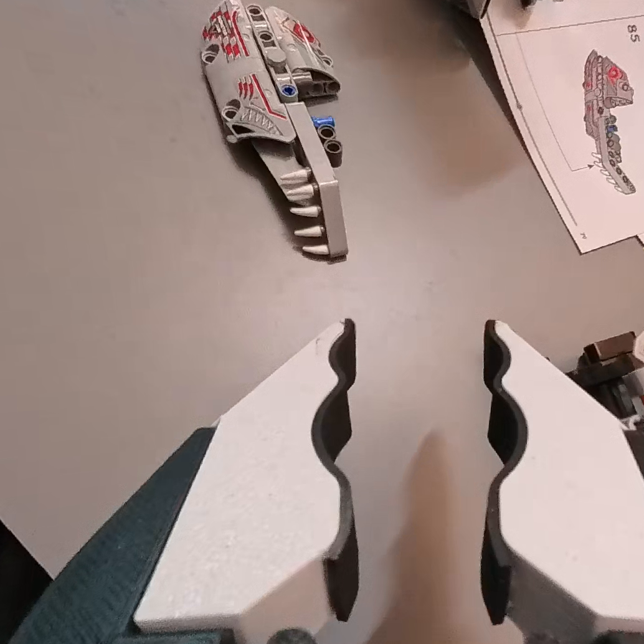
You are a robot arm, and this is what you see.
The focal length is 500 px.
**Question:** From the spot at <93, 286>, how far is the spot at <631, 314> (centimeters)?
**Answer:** 22.9 cm

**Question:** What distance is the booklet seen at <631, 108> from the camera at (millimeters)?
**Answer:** 258 mm

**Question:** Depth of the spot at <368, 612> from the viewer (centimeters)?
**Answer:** 16.7 cm

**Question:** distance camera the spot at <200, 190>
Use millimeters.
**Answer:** 226 mm

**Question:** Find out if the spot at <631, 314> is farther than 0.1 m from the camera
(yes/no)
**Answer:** Yes

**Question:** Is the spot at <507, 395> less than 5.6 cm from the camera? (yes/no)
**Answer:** No

